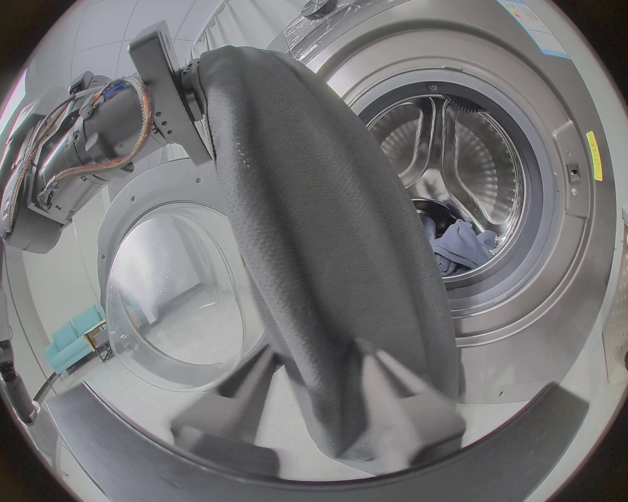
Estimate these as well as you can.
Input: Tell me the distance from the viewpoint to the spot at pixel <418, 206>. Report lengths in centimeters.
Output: Maybe 42.0cm.
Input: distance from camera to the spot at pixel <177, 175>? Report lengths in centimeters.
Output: Around 21.0cm.
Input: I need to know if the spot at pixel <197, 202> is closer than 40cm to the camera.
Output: yes
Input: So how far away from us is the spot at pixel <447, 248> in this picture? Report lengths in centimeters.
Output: The camera is 28.4cm from the spot at pixel <447, 248>.
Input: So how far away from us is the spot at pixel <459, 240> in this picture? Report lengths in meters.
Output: The depth is 0.269m.
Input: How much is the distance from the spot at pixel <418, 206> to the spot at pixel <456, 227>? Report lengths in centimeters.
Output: They're about 15.4cm apart.
